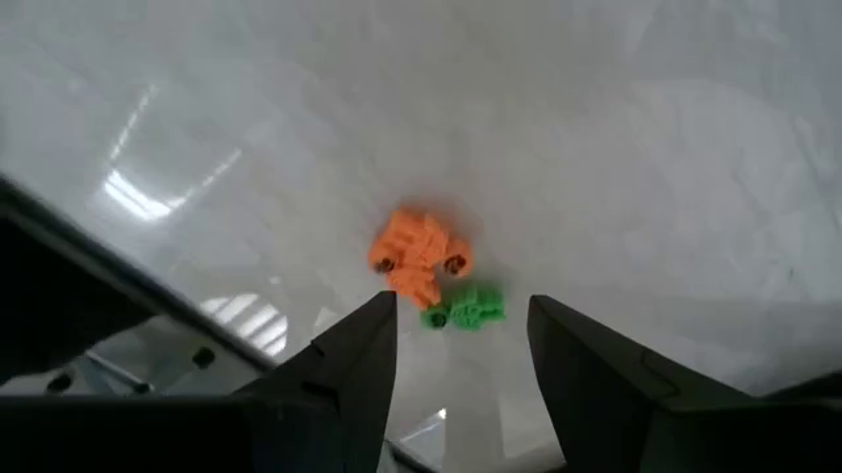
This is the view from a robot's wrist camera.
To center on the orange trinket @ (x=416, y=255), the arm must translate left.
To point right at the green trinket @ (x=466, y=312), I need to shift 0in to the right and 1in down.
The forward distance from the fingertips along the tool axis to the green trinket @ (x=466, y=312) is 2in.
Depth-wise, along the approach, the orange trinket @ (x=416, y=255) lies in front of the fingers by 2in.
